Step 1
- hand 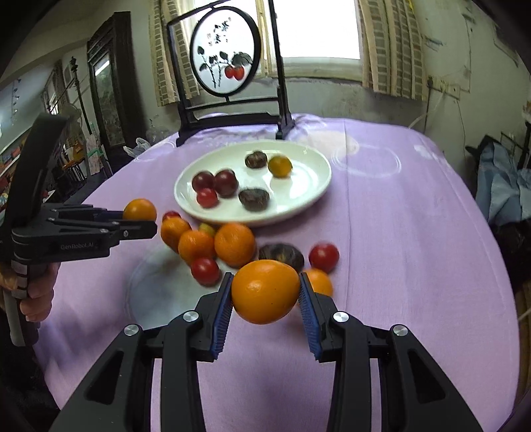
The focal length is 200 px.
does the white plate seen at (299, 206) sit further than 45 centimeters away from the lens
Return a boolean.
false
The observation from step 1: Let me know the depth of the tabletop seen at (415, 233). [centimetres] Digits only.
22.1
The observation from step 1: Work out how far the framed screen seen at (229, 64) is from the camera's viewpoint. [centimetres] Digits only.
42.5
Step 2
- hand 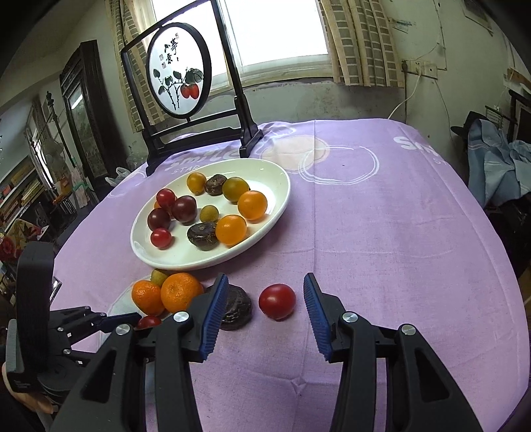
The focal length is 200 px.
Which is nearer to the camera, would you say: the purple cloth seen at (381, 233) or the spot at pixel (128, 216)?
purple cloth seen at (381, 233)
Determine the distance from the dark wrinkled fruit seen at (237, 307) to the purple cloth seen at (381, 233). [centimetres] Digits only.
17.8
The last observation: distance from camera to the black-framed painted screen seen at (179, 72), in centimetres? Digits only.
38.7
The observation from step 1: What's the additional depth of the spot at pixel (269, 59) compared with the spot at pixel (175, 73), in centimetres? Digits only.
40.1
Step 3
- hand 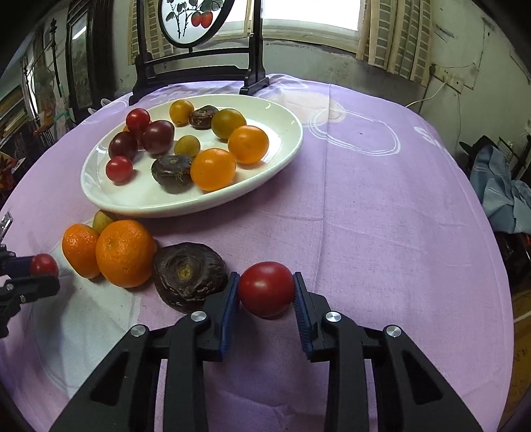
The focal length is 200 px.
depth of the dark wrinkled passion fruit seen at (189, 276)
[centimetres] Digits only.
10.7
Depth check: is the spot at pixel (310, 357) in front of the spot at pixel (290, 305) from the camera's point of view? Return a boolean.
true
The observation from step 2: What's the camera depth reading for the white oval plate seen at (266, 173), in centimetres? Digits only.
33.9
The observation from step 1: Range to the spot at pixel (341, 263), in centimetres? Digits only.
21.5
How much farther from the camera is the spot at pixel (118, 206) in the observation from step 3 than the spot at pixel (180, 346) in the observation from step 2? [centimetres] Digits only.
5.6
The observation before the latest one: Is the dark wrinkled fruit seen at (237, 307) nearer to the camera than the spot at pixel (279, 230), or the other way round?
dark wrinkled fruit seen at (237, 307)
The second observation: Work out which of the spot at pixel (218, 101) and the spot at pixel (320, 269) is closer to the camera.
spot at pixel (320, 269)
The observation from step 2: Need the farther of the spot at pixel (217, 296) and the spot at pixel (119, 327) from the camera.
spot at pixel (217, 296)
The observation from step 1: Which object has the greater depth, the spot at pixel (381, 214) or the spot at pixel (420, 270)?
spot at pixel (381, 214)
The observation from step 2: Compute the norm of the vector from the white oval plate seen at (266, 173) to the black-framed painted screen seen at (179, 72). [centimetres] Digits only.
39.1
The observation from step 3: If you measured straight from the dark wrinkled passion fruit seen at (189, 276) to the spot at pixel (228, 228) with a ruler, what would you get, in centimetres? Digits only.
5.8
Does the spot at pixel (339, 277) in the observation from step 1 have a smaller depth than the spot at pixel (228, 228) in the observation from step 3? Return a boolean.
false
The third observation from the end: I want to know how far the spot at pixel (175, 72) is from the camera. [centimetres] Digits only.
47.7
